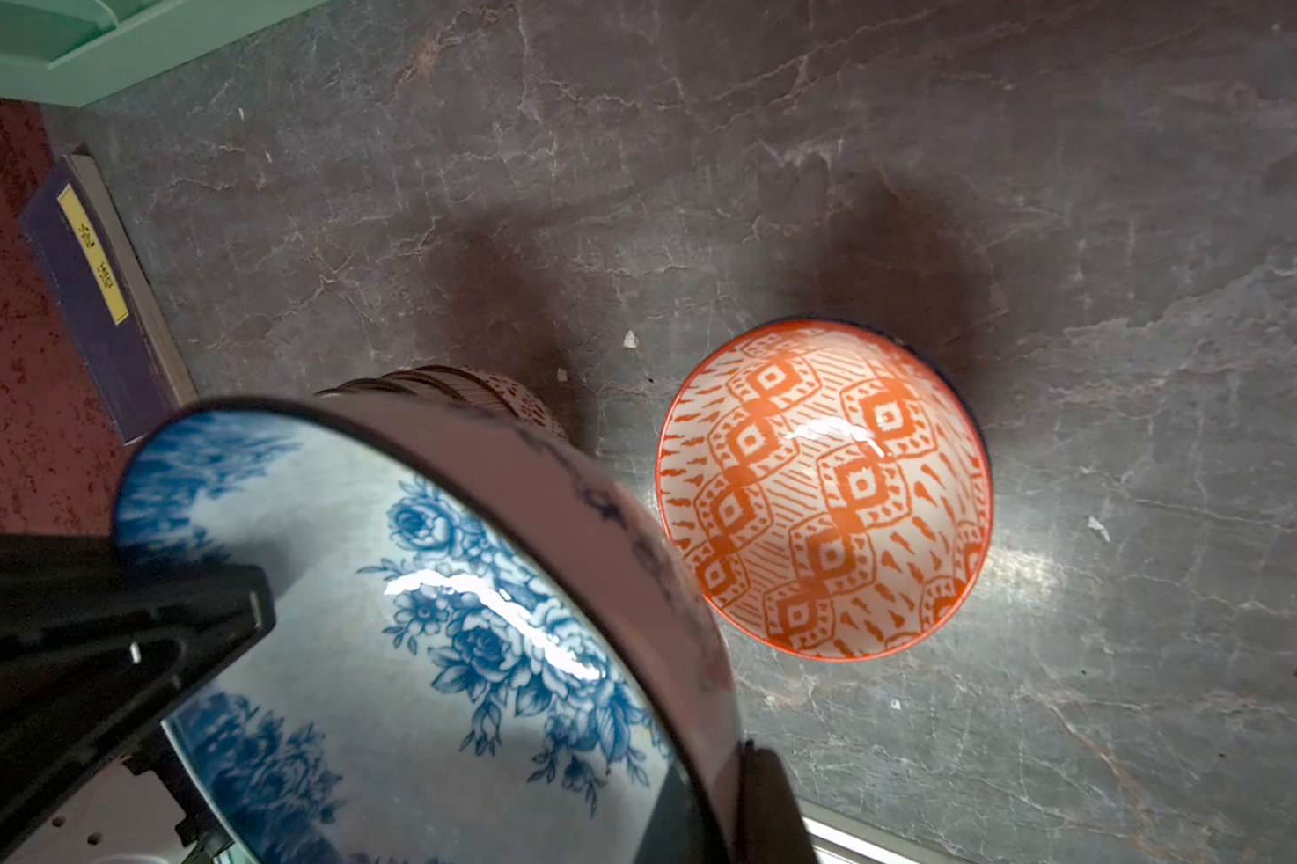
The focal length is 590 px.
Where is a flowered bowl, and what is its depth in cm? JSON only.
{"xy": [824, 472], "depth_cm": 25.4}
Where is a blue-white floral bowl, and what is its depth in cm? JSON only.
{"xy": [431, 755], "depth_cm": 14.1}
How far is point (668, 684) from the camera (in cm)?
7.2
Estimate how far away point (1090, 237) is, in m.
0.21
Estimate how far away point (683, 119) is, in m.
0.26
